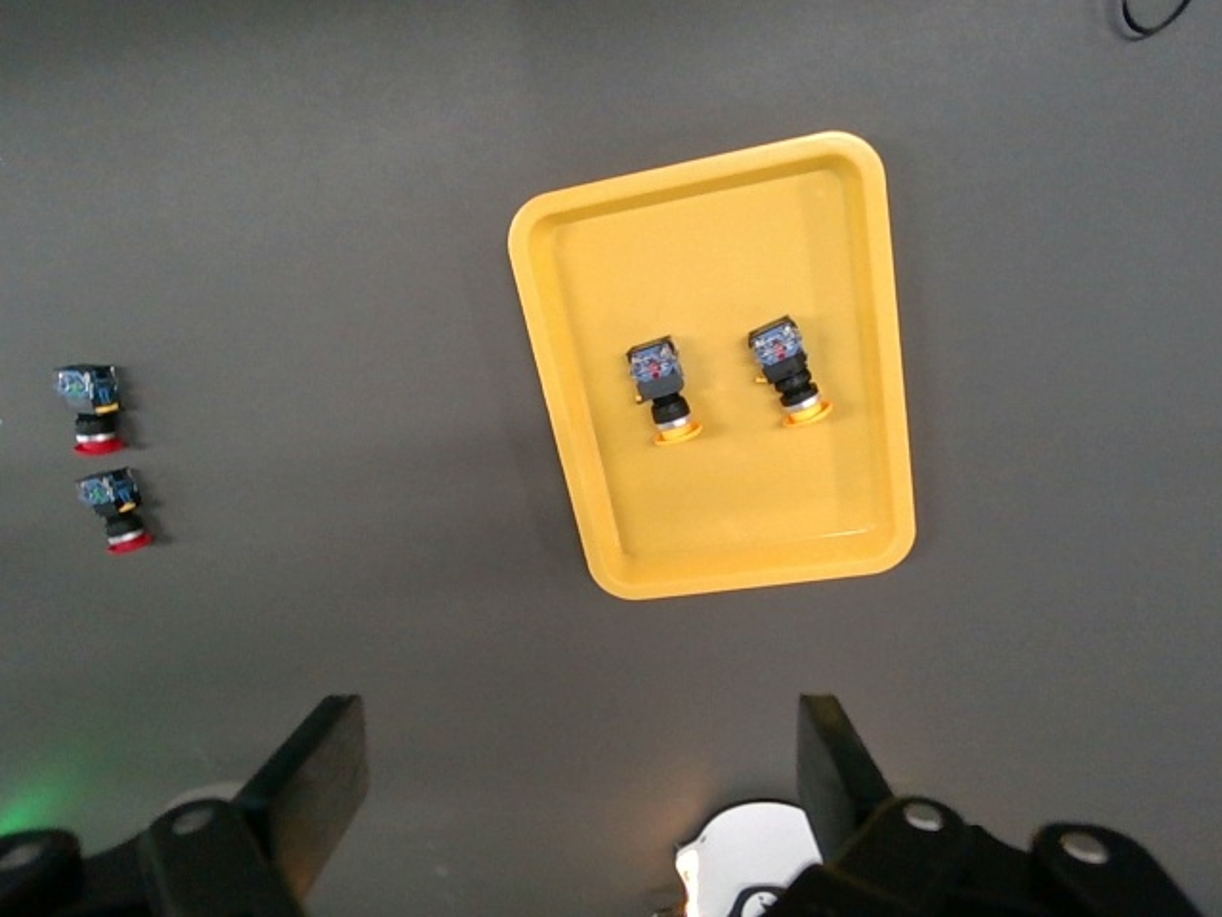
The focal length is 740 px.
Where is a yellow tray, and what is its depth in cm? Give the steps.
Position in the image: (701, 249)
Endpoints: (686, 162), (771, 584)
Size in pixels = sqrt((771 - 686)^2 + (584 - 162)^2) = 430 px
Physical size ≈ 33.4 cm
Distance from the camera = focal length * physical size / size in pixels = 740 * 33.4 / 430 = 57.5 cm
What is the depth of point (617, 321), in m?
0.576
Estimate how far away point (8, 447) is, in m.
0.712
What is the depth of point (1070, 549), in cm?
58.8
